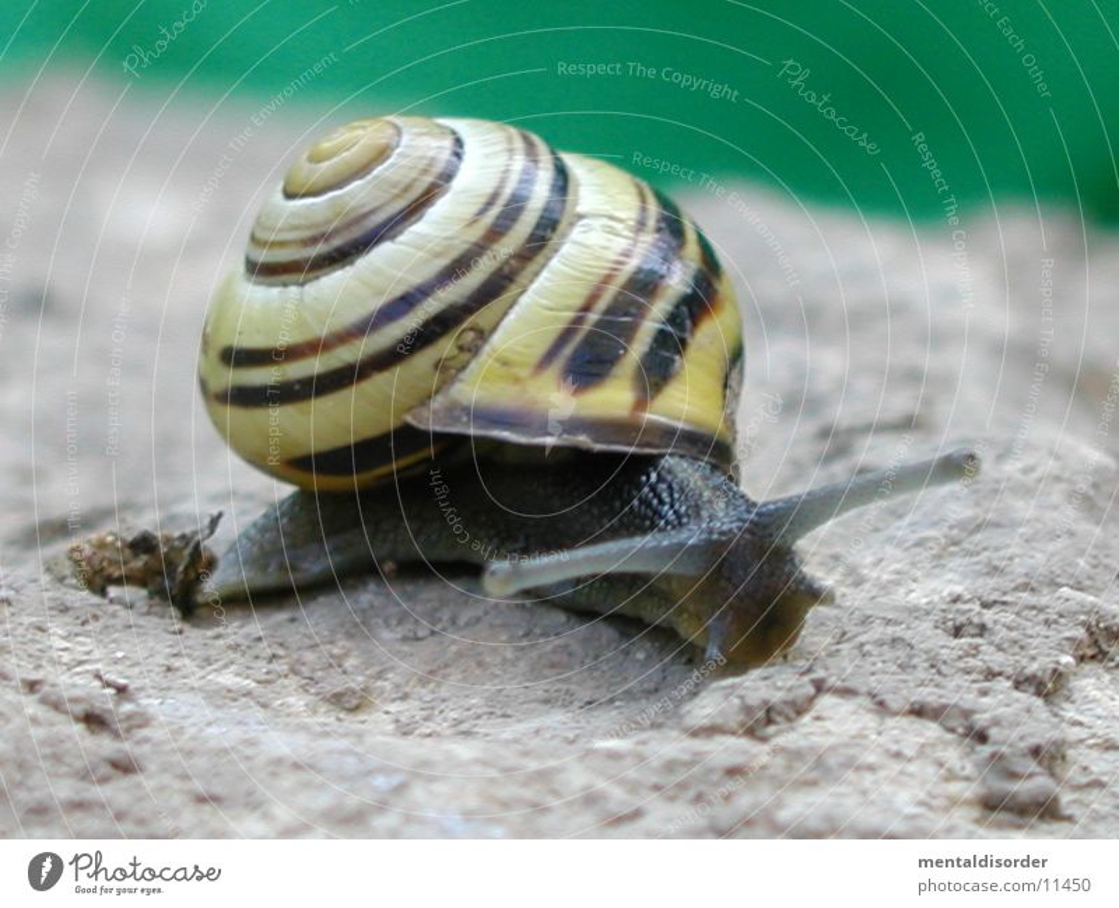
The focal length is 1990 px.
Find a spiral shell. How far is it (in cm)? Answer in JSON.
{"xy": [467, 309], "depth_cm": 7.7}
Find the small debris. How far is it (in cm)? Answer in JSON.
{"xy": [146, 563], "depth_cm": 8.3}
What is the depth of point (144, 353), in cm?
10.6
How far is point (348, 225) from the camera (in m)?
0.08
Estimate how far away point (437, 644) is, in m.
0.08
